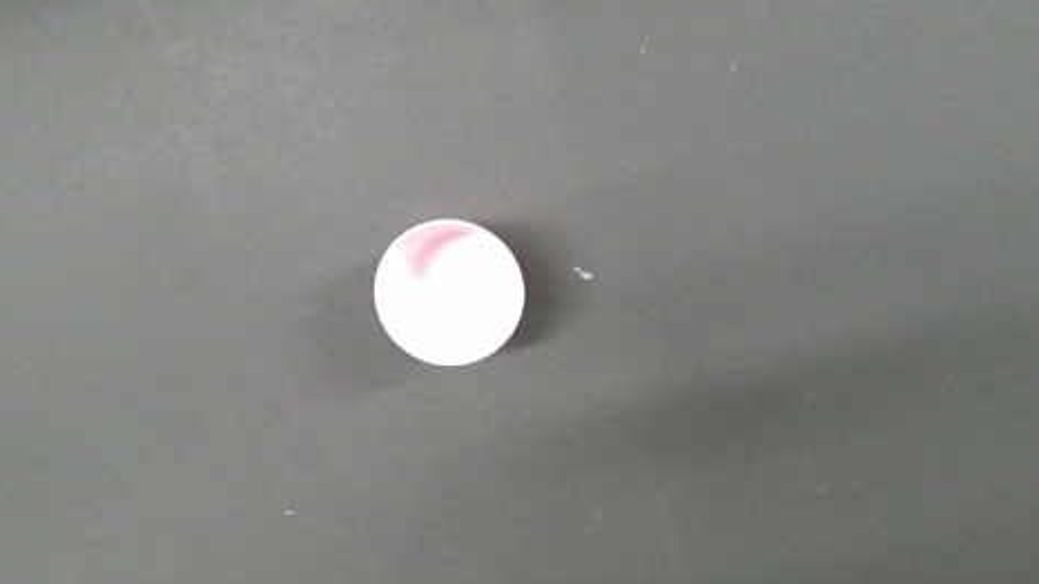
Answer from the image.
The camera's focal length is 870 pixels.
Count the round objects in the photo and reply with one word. One
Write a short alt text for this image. White round object with a pink patch on grey
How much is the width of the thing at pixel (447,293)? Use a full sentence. The real-world width of the thing at pixel (447,293) is close to 78 millimetres.
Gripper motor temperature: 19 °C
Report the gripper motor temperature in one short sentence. The gripper motor temperature is 19 °C.
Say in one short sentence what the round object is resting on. The round object is resting on a plain grey surface.
